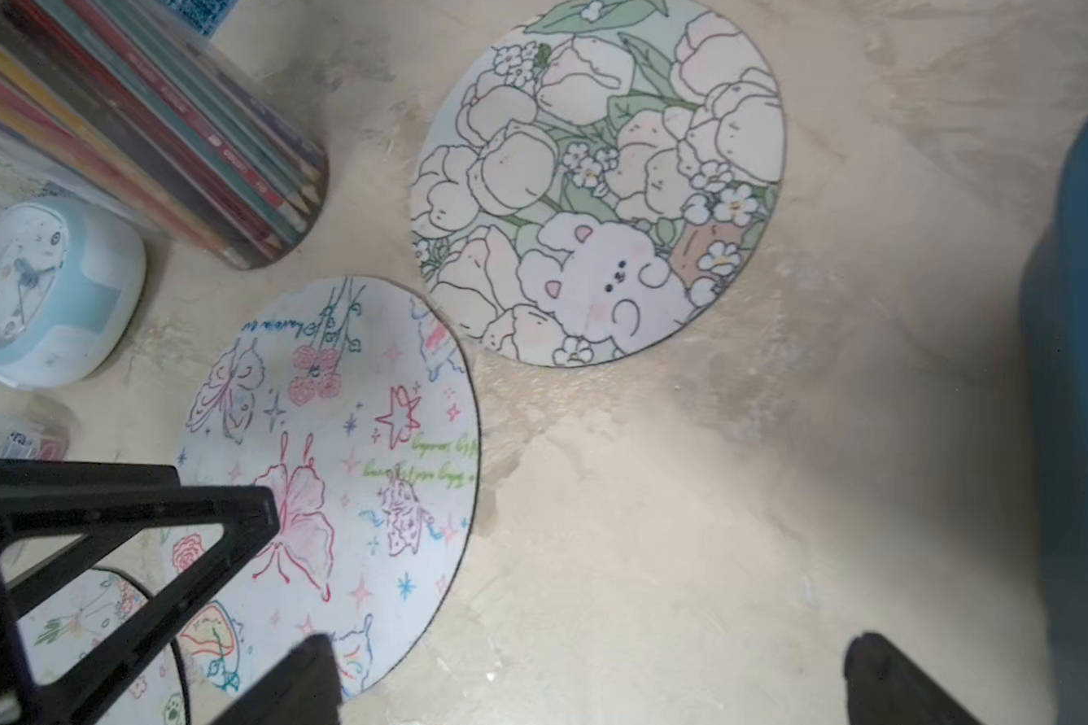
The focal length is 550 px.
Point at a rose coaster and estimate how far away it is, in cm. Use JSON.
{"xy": [600, 160], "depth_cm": 25.7}
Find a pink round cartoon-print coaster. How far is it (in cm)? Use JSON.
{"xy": [334, 412], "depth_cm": 26.3}
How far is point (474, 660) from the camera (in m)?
0.217
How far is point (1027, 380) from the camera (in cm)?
18.8
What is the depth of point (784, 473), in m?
0.203
